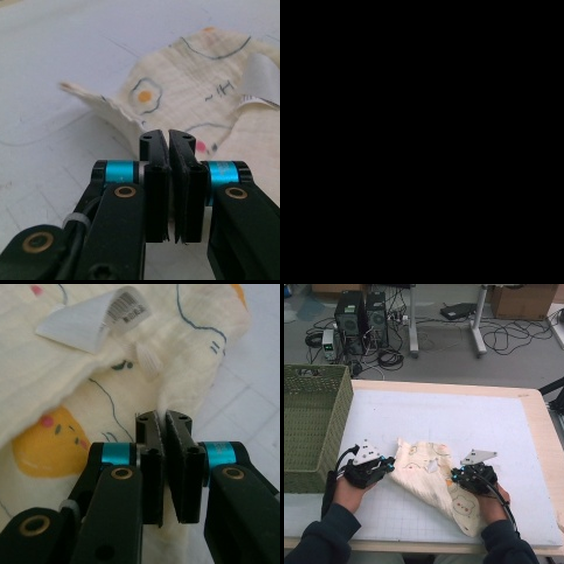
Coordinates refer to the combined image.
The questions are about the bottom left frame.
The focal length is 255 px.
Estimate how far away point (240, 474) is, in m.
0.068
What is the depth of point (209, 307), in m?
0.116
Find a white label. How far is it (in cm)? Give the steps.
Position in the image: (92, 315)
Endpoints: (52, 339), (146, 307)
Apparent span = sqrt((146 - 52)^2 + (339 - 307)^2) = 99 px
Physical span ≈ 5.3 cm
Depth = focal length * physical span / apparent span = 255 * 5.3 / 99 = 13.7 cm
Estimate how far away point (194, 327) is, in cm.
11.9
